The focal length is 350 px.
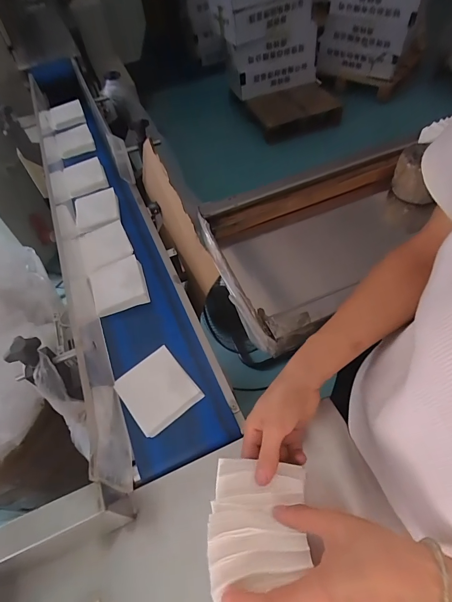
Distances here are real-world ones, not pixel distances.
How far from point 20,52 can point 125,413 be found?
1509mm

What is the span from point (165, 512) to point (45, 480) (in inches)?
24.87

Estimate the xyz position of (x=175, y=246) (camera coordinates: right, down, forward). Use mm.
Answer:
(-107, -116, 748)

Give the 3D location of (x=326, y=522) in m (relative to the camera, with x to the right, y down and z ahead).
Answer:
(0.089, 0.196, 0.311)

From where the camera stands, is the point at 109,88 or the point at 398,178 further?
the point at 109,88

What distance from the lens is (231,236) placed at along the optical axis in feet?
2.20

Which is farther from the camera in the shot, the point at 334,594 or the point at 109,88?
the point at 109,88

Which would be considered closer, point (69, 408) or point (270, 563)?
point (270, 563)

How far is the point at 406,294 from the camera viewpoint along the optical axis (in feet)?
1.31

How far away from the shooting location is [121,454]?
0.48 metres

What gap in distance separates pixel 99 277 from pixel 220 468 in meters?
0.42

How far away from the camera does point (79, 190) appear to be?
2.856 feet

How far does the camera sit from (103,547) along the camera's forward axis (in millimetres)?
424

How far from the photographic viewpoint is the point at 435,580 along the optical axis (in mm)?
260

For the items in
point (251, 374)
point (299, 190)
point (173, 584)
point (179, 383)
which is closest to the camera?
point (173, 584)

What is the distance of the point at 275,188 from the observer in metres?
0.65

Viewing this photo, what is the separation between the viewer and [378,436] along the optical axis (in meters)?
0.37

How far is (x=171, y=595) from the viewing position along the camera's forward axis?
1.273ft

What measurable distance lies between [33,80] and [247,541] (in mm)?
1277

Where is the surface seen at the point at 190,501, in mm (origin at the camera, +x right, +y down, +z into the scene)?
(-44, 250, 440)

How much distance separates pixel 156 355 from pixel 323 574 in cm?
33.8

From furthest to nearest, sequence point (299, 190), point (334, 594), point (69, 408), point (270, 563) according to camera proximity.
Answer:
point (299, 190)
point (69, 408)
point (270, 563)
point (334, 594)

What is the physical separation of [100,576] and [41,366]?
268 millimetres
